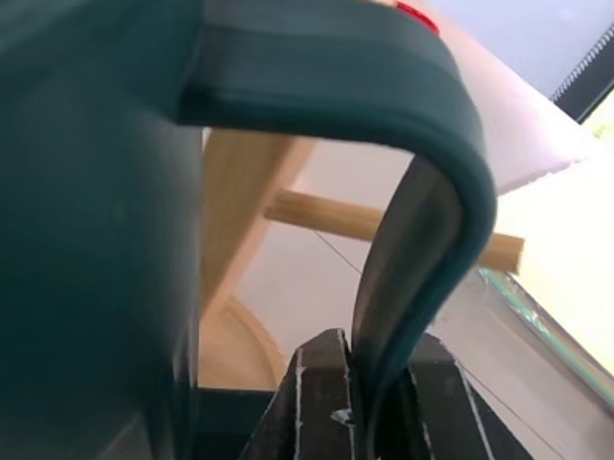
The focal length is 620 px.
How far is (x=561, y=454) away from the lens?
1.069ft

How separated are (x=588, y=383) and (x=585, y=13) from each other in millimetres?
544

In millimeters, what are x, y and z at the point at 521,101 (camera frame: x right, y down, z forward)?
(215, -128, 630)

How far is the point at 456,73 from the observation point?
65 mm

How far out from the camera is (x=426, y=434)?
6.5 centimetres

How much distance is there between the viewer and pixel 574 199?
48.1cm

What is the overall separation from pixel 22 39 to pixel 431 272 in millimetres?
43

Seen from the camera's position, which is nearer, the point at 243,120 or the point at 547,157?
the point at 243,120

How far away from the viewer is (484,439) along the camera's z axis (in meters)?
0.066

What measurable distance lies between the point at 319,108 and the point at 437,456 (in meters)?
0.037

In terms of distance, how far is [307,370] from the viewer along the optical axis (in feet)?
0.248

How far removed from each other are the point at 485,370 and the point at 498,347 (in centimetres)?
2.3

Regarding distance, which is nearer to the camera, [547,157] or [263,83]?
[263,83]

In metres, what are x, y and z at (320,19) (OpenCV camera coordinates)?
(0.001, -0.021, 0.063)

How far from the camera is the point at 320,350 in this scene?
0.081m

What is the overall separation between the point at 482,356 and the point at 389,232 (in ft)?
0.988

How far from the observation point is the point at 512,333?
37.6 cm

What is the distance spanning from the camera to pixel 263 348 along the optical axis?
0.270 m

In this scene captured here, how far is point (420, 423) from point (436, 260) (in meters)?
0.018

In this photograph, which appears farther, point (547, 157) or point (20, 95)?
point (547, 157)

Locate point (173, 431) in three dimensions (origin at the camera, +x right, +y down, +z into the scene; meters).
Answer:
(-0.019, 0.029, 0.087)
